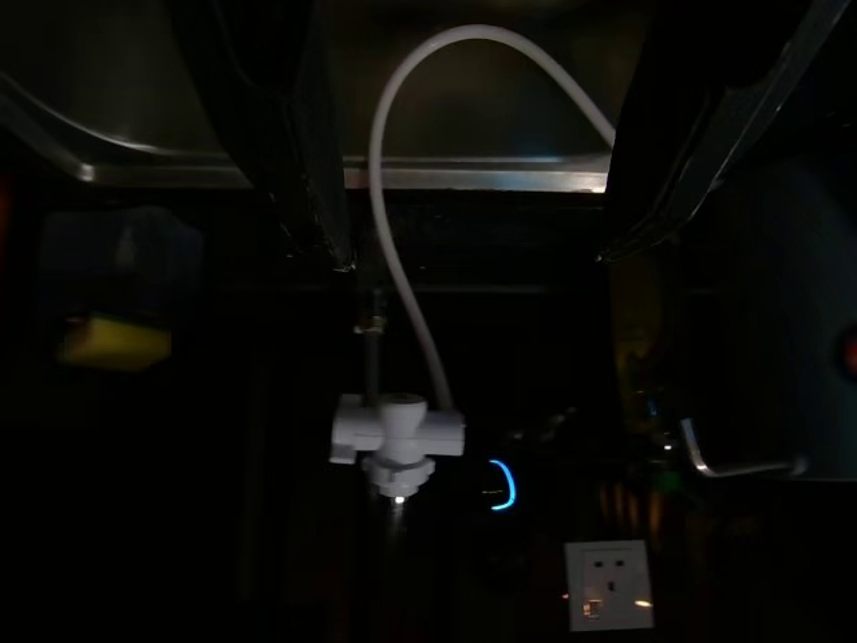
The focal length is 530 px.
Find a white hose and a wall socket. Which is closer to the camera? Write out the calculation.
White hose: pixel (474, 32), depth ≈ 46.6 cm
Wall socket: pixel (608, 569), depth ≈ 52.9 cm
Depths: 46.6 < 52.9
Closer: white hose
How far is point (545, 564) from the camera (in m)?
0.53
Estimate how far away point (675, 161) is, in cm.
7.5
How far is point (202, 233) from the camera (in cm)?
54.8
